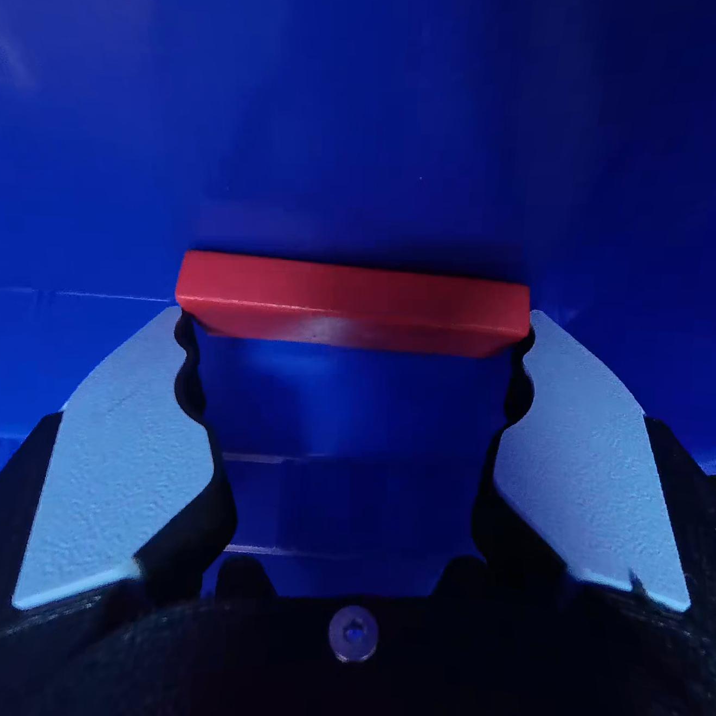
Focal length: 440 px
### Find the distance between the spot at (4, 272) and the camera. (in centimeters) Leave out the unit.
13.3

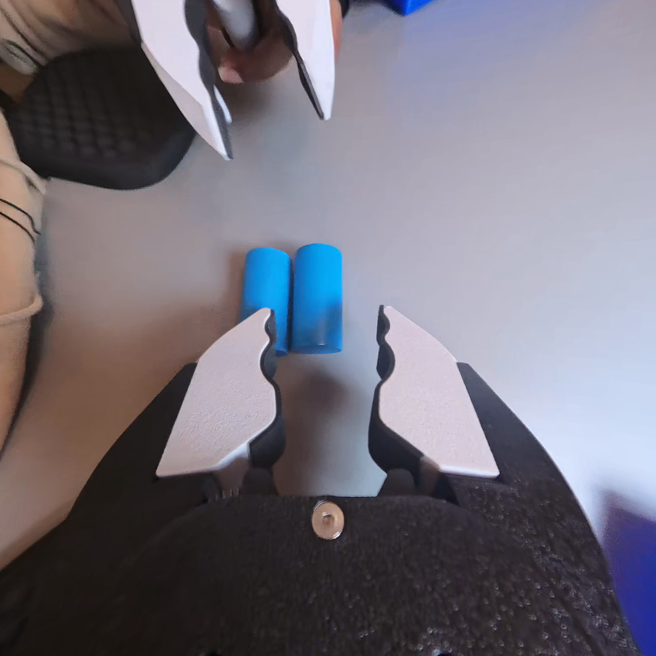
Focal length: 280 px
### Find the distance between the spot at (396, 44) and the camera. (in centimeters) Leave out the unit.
22.6

